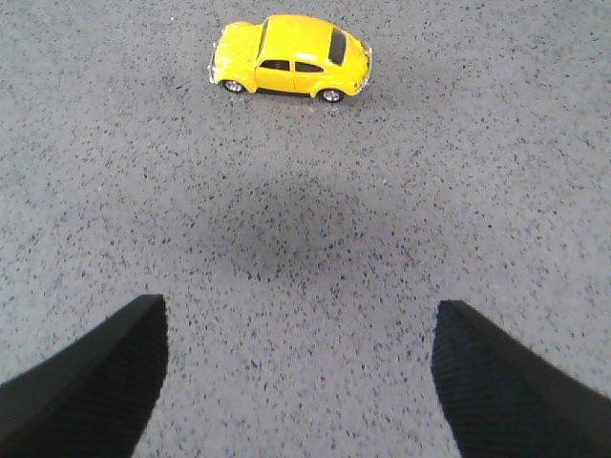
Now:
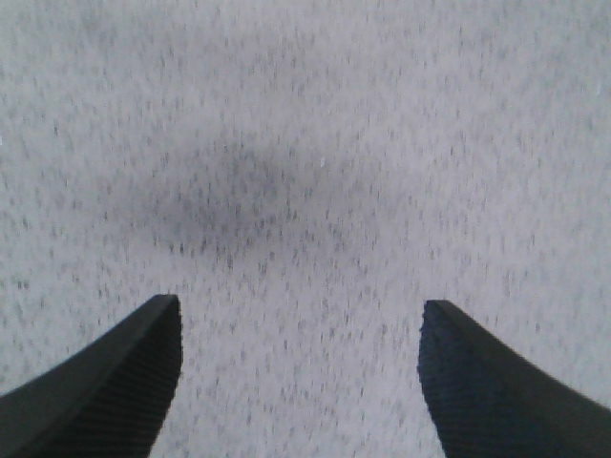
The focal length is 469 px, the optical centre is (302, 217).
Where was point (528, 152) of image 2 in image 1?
[601, 157]
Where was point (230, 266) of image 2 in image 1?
[304, 291]
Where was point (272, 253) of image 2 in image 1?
[343, 275]
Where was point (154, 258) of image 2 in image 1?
[234, 285]
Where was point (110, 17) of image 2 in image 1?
[186, 74]
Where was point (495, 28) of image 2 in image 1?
[552, 38]
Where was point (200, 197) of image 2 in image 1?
[273, 226]
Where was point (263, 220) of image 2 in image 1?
[332, 245]
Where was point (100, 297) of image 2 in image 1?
[190, 325]
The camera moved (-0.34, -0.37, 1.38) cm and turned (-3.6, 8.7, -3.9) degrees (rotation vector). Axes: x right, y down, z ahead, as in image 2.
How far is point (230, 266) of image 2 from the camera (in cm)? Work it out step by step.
Match in image 1: (304, 291)
Lens distortion: small
Corrected for the turn = (304, 291) rotated by (3.6, -8.7, 3.9) degrees = (228, 259)
Shift in y = 259 - 266 = -7 px, too small to triangulate
Depth by eye ≈ 27.0 cm
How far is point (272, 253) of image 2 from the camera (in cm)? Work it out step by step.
Match in image 1: (343, 275)
Lens distortion: small
Corrected for the turn = (343, 275) rotated by (3.6, -8.7, 3.9) degrees = (269, 245)
Shift in y = 245 - 253 = -8 px, too small to triangulate
Depth by eye ≈ 27.5 cm
